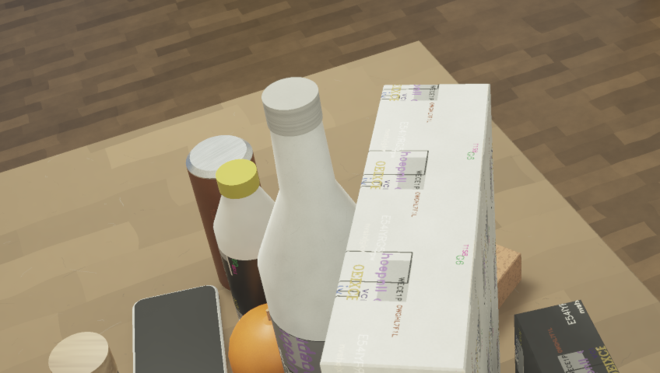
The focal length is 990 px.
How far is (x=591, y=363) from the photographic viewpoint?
0.511 metres

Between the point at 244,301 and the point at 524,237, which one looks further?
the point at 524,237

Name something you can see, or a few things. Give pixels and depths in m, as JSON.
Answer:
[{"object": "bottle", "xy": [302, 226], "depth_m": 0.547}]

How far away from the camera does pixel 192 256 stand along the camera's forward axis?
87.9cm

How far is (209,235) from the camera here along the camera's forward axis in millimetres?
797

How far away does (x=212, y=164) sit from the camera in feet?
2.480

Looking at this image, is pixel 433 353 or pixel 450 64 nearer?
pixel 433 353

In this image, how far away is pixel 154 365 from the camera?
77.4cm

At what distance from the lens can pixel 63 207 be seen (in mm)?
958

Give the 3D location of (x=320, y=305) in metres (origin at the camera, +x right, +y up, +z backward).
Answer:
(-0.006, -0.068, -0.561)

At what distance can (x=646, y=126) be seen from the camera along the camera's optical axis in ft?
6.228

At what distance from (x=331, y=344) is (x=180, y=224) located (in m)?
0.557

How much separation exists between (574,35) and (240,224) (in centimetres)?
162.5

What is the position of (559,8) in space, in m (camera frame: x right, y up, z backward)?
(0.529, 0.412, -2.276)

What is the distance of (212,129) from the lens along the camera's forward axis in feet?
3.372

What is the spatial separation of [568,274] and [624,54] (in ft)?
4.629

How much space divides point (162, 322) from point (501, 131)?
0.378 metres
